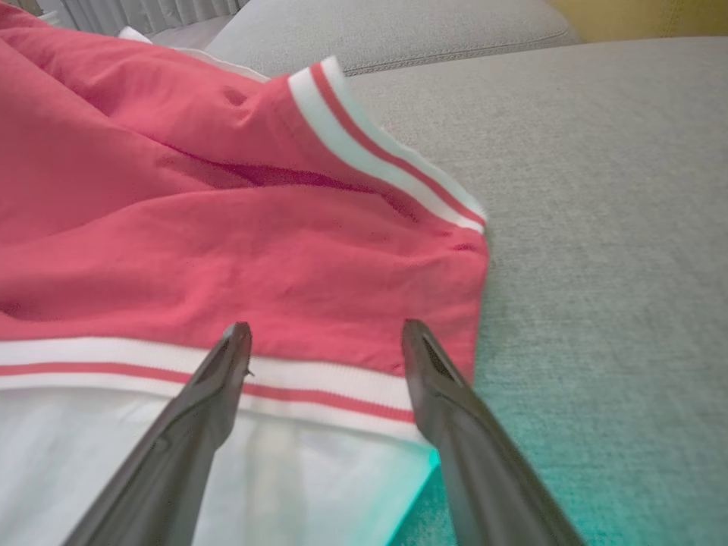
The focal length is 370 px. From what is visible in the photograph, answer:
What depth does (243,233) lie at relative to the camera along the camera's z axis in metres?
0.129

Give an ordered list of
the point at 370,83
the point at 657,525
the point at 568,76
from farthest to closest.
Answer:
the point at 370,83, the point at 568,76, the point at 657,525

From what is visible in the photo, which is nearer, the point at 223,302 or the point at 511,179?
the point at 223,302

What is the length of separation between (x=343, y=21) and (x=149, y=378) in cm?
55.9

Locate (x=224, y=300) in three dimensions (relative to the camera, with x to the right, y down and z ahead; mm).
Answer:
(-45, 9, 118)

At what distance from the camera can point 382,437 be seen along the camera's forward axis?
92 millimetres

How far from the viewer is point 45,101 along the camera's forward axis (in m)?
0.132

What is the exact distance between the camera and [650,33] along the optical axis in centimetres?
43.5

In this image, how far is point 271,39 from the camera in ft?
1.715

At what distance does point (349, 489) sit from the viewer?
86mm

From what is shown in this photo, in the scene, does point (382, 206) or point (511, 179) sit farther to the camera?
point (511, 179)

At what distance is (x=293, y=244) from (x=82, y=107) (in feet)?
0.333

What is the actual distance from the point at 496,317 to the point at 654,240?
0.064m

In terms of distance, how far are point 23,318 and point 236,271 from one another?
0.081 m

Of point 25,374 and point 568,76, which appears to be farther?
point 568,76

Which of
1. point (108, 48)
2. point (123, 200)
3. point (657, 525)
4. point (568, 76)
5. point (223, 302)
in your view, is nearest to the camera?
point (657, 525)

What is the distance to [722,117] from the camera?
19.3cm

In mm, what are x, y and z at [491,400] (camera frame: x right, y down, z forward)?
(33, 34, 100)

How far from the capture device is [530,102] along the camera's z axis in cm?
21.9

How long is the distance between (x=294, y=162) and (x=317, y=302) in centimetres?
5.0

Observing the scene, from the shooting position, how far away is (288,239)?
0.420 feet

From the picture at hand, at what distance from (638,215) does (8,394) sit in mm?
219

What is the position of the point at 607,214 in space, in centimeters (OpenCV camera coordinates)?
(8.7, -2.1, 14.6)
